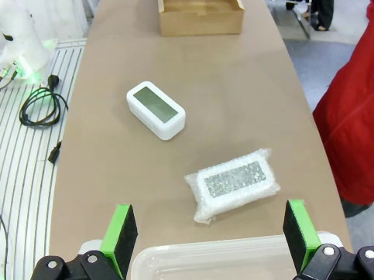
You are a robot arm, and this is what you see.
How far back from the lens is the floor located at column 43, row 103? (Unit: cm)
approximately 82.8 cm

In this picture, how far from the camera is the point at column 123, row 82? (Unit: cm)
approximately 69.5 cm

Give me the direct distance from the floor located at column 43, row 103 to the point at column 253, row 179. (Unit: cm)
approximately 69.6 cm

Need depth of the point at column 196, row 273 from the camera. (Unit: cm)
approximately 46.3 cm

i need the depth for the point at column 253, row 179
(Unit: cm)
approximately 49.9 cm

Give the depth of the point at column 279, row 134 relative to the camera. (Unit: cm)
approximately 61.6 cm

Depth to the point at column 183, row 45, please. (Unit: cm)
approximately 76.9 cm

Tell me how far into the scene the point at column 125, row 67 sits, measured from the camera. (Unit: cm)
approximately 72.3 cm

